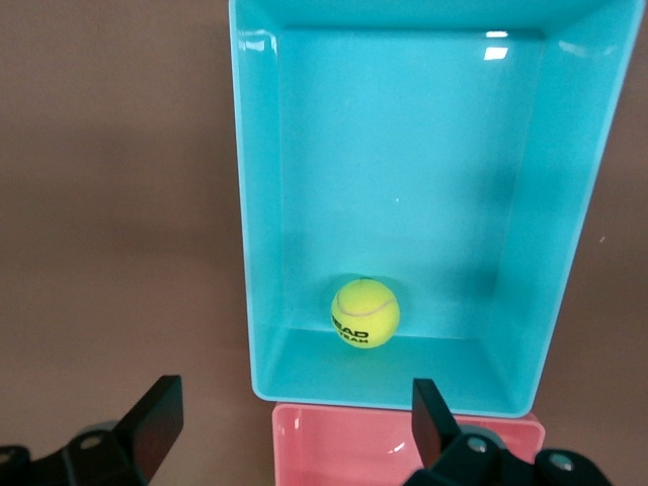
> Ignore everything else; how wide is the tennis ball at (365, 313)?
6.6 centimeters
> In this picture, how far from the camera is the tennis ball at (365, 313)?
36.1 centimeters
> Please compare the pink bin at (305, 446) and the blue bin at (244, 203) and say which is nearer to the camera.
the blue bin
